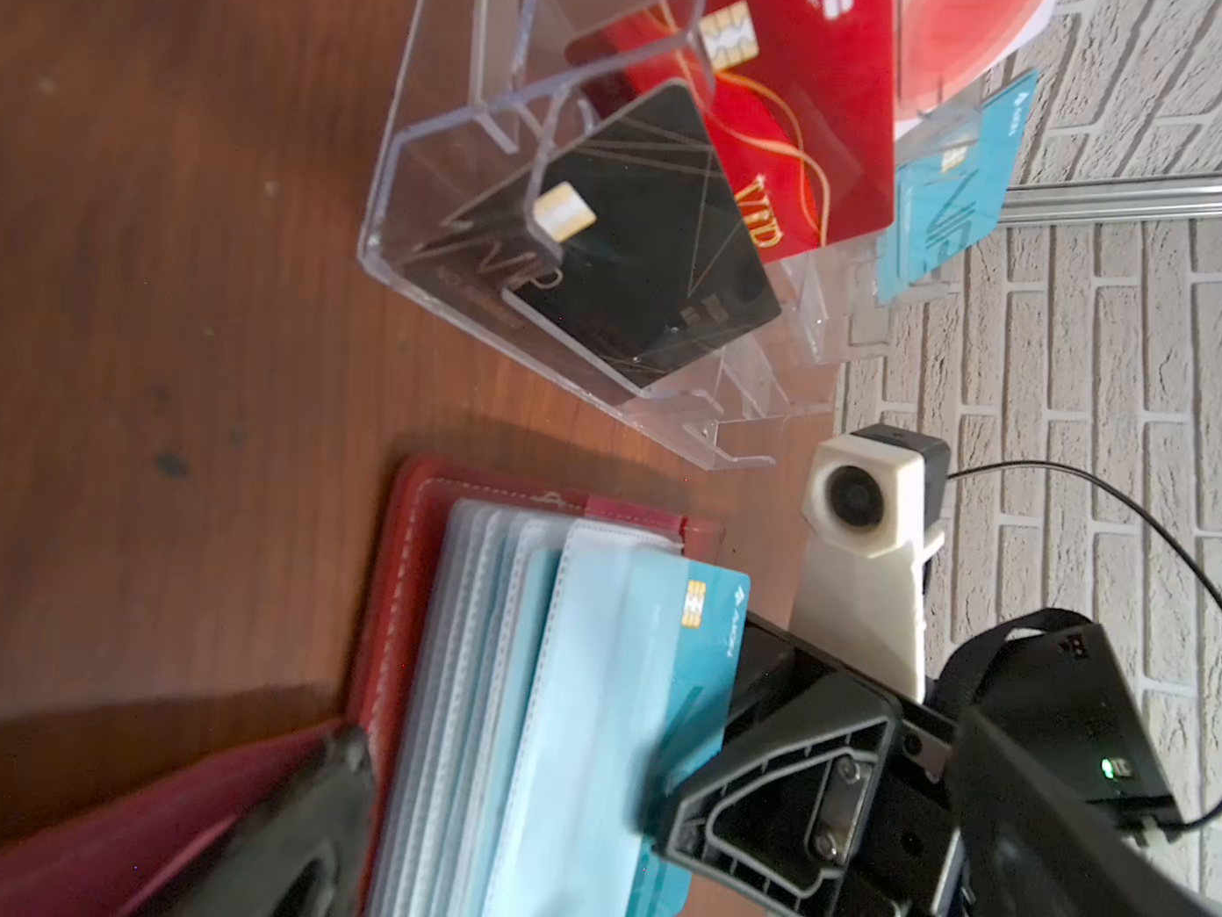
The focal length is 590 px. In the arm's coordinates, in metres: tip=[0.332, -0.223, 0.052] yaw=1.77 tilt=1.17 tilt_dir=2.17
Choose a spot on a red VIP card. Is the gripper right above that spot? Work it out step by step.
Red VIP card: at (797, 22)
Spot straight below the gripper: (514, 712)
Gap right in the picture: about 0.026 m
Gap up in the picture: about 0.112 m
Picture right, in the arm's axes = (cos(yaw), sin(yaw)) = (cos(1.77), sin(1.77)) = (-0.198, 0.980)
Picture up, in the arm's axes = (-sin(yaw), cos(yaw)) = (-0.980, -0.198)
Move = gap right * picture right + gap up * picture up = 0.026 * (-0.198, 0.980) + 0.112 * (-0.980, -0.198) = (-0.115, 0.003) m
Goal = tip + move = (0.332, -0.223) + (-0.115, 0.003) = (0.217, -0.220) m
Distance to move = sqrt((-0.115)^2 + 0.003^2) = 0.115 m
Lined up (within 0.02 m)? 0.115 >= 0.02, so no
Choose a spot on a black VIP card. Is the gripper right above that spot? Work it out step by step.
Black VIP card: at (663, 289)
Spot straight below the gripper: (514, 712)
Gap right in the picture: about 0.041 m
Gap up in the picture: about 0.072 m
Picture right, in the arm's axes = (cos(yaw), sin(yaw)) = (cos(1.77), sin(1.77)) = (-0.198, 0.980)
Picture up, in the arm's axes = (-sin(yaw), cos(yaw)) = (-0.980, -0.198)
Move = gap right * picture right + gap up * picture up = 0.041 * (-0.198, 0.980) + 0.072 * (-0.980, -0.198) = (-0.079, 0.026) m
Goal = tip + move = (0.332, -0.223) + (-0.079, 0.026) = (0.253, -0.197) m
Distance to move = sqrt((-0.079)^2 + 0.026^2) = 0.083 m
Lined up (within 0.02 m)? 0.083 >= 0.02, so no
